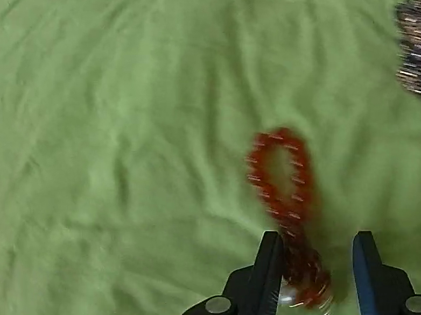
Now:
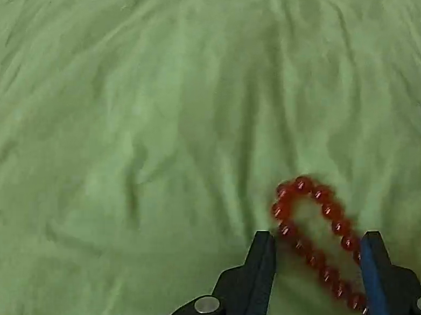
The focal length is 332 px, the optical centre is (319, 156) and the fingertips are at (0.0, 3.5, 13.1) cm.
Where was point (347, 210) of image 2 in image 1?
[316, 158]
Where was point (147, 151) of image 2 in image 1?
[129, 141]
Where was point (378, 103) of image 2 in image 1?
[343, 50]
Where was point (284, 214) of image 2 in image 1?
[254, 172]
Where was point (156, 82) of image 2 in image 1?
[131, 82]
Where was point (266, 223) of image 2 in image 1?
[237, 183]
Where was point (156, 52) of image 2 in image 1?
[129, 57]
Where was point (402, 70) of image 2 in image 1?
[369, 12]
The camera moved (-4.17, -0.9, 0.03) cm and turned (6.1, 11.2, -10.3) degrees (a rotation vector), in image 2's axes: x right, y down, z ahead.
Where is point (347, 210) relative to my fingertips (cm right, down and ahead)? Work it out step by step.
Same point in image 1: (316, 158)
Lens distortion: small
Corrected for the turn = (316, 158) rotated by (-6.1, -11.2, 10.3) degrees = (247, 187)
Parallax in x = 247 - 347 = -100 px
Pixels from centre = 247 - 319 = -72 px
Depth = (focal length · move right - pixels from centre · move ahead) / parallax = (332 · (-4.17) - (-72) · 0.03) / (-100) = (-1384.44 - (-2.16)) / (-100) = -1382.28 / (-100) = 13.8 cm
Right of the camera = (x - centre x) · depth / focal length = (347 - 319) · 13.8 / 332 = 1.2 cm
Down from the camera = (y - centre y) · depth / focal length = (210 - 156) · 13.8 / 332 = 2.2 cm
From the fingertips = (right, down, depth) - fingertips = (1.2, 2.2, 13.8) - (0.0, 3.5, 13.1) = (1.2, -1.3, 0.7) cm
Would the fingertips close on that exact spot? maybe
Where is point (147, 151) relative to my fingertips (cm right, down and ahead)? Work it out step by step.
Same point in image 1: (129, 141)
Lens distortion: too large to triangulate
Depth ≈ 11.2 cm
Right of the camera ≈ -6.4 cm
Down from the camera ≈ -0.2 cm
From the fingertips = (right, down, depth) - fingertips = (-6.4, -0.2, 11.2) - (0.0, 3.5, 13.1) = (-6.4, -3.7, -1.9) cm
Would the fingertips close on that exact spot? no
